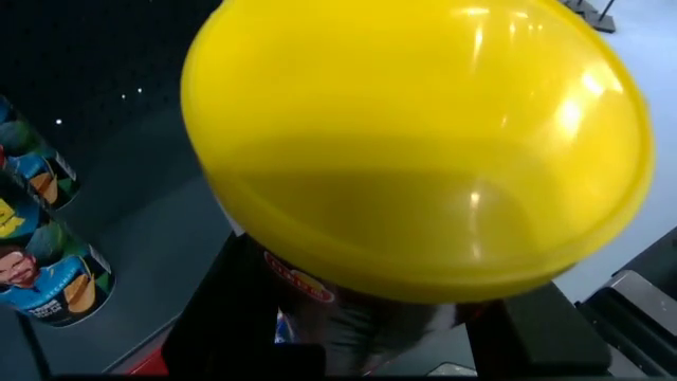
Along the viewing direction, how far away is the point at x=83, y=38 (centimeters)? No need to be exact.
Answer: Roughly 38 centimeters.
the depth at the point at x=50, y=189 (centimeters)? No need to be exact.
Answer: Roughly 35 centimeters.
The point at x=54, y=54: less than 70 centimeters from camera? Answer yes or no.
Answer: Yes.
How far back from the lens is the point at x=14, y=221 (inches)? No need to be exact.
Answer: Roughly 8 inches.
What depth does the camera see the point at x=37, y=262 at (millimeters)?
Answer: Roughly 234 millimeters.
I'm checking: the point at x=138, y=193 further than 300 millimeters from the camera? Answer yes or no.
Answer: Yes.
